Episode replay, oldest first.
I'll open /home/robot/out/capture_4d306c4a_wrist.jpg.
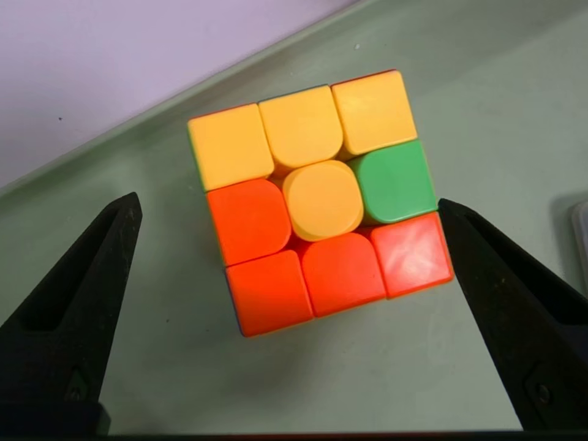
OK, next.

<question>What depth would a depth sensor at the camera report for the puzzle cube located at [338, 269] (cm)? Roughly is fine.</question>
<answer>10 cm</answer>
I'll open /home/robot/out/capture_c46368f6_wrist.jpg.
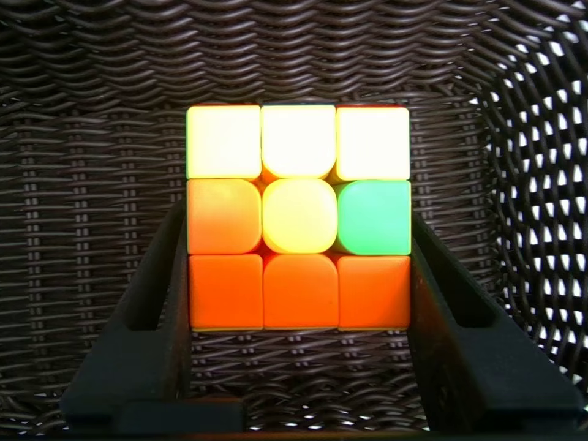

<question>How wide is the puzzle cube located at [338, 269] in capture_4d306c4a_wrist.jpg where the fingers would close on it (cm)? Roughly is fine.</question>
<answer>6 cm</answer>
